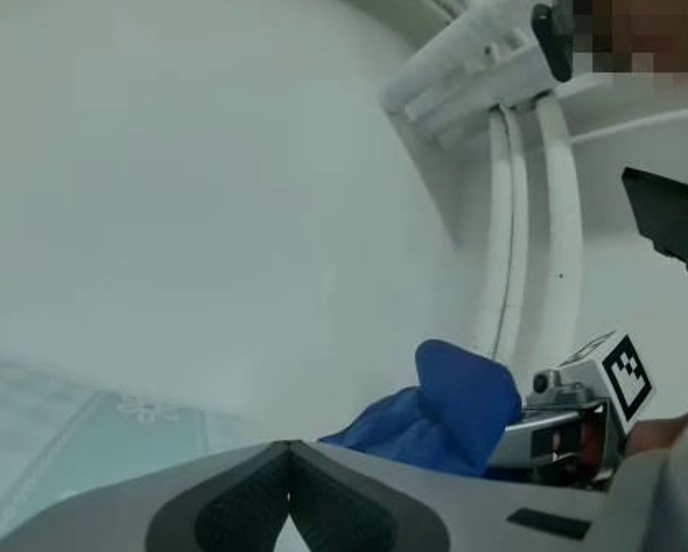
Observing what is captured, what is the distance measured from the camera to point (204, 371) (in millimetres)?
540

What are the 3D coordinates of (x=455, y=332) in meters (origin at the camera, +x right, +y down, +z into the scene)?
(0.508, 0.238, 1.099)

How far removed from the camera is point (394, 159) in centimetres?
97.1

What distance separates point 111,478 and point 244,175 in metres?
0.742

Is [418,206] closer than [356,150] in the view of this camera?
No

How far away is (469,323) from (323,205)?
891 mm

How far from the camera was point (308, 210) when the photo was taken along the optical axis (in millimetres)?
746

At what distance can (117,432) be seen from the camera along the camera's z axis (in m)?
0.273

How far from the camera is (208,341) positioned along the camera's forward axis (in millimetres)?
554

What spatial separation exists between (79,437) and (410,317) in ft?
3.313

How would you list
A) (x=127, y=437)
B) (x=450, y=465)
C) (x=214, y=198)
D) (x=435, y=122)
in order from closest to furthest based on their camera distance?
1. (x=450, y=465)
2. (x=127, y=437)
3. (x=214, y=198)
4. (x=435, y=122)

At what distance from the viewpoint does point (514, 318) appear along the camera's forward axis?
0.623 metres

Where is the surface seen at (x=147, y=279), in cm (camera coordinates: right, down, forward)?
(-47.4, -0.8, 49.0)

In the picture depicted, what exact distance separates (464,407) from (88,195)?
82.4cm

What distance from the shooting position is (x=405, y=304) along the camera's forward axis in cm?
93.6

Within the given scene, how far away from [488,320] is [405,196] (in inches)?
21.48

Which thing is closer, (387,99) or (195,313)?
(195,313)

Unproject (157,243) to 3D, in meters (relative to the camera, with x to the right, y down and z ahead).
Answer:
(-0.455, -0.099, 0.511)

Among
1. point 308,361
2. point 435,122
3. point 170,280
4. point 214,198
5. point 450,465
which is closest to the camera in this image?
point 450,465

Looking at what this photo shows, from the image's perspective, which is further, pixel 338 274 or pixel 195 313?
pixel 338 274

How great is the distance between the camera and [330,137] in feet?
2.685

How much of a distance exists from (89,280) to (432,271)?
3.762ft

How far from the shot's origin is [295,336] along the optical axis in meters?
0.688
